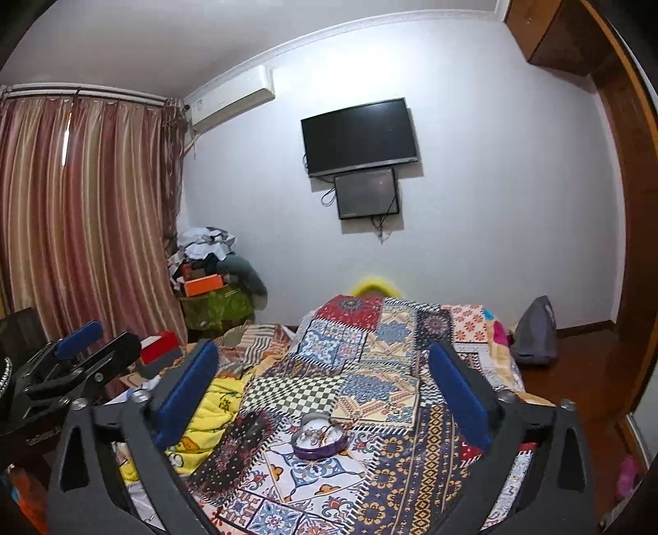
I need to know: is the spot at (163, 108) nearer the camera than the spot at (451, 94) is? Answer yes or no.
No.

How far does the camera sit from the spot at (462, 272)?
1.46 metres.

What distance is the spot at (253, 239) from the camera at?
1.97 metres.

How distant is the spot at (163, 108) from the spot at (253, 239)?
1.69 metres.

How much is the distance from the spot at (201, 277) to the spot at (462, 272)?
1.77 metres.

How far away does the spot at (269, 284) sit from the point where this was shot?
2.01 metres.

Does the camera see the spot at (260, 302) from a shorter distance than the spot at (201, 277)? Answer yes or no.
No.

